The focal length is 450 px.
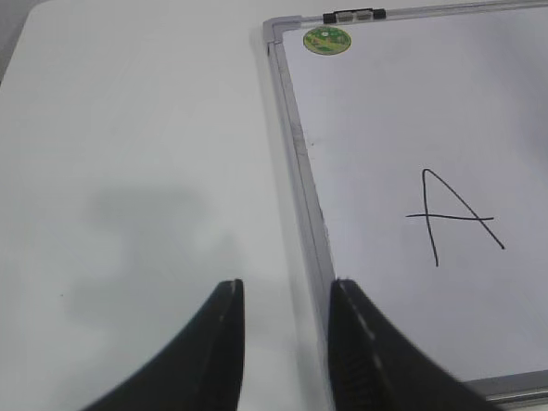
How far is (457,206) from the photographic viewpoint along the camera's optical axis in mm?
382

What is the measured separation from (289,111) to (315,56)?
9.5 cm

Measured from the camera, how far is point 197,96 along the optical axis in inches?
18.48

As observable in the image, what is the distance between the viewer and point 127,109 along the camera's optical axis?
18.07 inches

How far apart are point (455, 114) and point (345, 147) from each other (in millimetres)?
120

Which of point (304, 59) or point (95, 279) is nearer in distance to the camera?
point (95, 279)

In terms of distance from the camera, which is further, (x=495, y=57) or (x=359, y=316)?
(x=495, y=57)

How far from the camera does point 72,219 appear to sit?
14.98 inches

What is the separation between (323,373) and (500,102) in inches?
12.86

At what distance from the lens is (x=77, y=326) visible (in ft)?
1.073

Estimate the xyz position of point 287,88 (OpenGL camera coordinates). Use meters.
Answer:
(0.015, 0.122, -0.472)

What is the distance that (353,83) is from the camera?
1.566ft

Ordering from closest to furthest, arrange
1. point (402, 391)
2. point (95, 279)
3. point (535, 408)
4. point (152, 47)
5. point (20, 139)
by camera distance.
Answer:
point (402, 391) → point (535, 408) → point (95, 279) → point (20, 139) → point (152, 47)

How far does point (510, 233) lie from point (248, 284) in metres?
0.212

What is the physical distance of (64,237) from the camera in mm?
370

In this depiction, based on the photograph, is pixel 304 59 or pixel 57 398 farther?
pixel 304 59

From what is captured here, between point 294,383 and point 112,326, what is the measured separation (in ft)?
0.436

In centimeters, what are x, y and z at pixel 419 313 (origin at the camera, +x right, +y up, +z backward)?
(10.4, -7.6, -32.7)

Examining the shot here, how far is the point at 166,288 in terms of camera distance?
1.126ft

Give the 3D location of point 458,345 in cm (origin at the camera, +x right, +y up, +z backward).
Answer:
(12.5, -9.5, -31.4)

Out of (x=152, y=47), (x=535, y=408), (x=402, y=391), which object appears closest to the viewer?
(x=402, y=391)

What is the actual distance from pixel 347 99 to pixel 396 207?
138 mm

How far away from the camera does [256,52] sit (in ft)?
1.685
